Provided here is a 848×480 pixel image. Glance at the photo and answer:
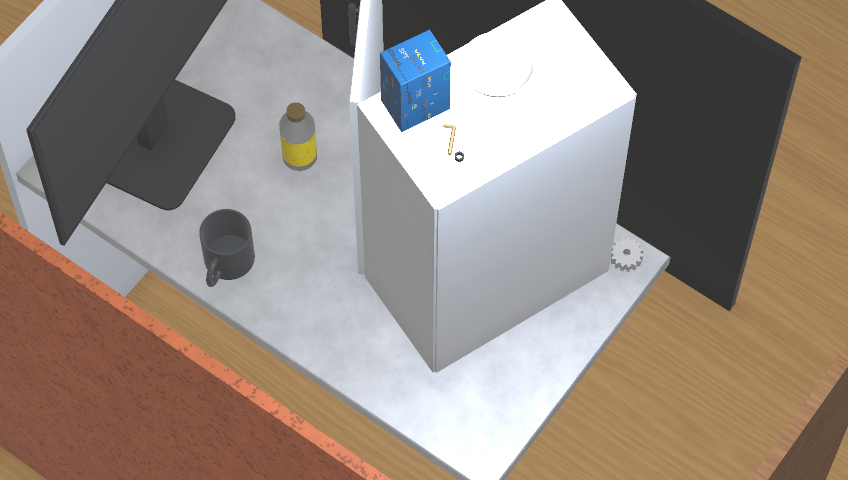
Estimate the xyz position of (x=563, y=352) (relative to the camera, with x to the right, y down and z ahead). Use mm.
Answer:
(220, 177, 3735)

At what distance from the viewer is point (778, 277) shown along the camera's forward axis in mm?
4602

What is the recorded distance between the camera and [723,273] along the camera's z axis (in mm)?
4463

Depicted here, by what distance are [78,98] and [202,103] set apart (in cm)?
48.0

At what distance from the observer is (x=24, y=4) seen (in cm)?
488.9

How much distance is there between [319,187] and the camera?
387.1cm

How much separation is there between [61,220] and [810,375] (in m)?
1.590

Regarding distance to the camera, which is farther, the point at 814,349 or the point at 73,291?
the point at 814,349

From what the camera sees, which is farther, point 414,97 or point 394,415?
point 394,415

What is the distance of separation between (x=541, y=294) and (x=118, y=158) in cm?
69.9

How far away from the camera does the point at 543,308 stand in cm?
376.6

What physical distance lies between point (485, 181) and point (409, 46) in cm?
21.5

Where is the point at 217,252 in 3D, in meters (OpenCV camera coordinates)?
(-0.324, 0.020, 3.717)

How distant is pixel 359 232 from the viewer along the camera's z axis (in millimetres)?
3667

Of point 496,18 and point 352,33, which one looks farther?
point 496,18

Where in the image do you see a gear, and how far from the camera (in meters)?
[626, 249], 3.802 meters

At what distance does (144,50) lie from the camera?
3.637m

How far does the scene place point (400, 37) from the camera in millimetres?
4554

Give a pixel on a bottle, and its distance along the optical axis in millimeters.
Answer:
[298,138], 3793 millimeters
